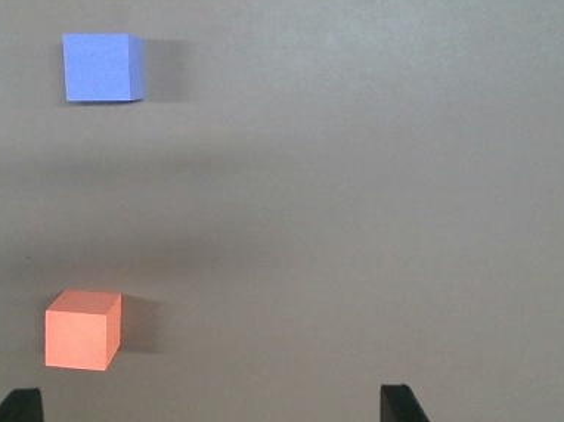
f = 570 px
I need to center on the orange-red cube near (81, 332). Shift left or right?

Confirmed: left.

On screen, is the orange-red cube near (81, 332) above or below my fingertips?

The orange-red cube near (81, 332) appears above the fingertips in the 2D image.

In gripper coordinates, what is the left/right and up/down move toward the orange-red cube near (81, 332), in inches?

You'd move 6 in to the left and 5 in down.

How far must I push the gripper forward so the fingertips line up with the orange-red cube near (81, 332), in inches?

Approximately 15 in.

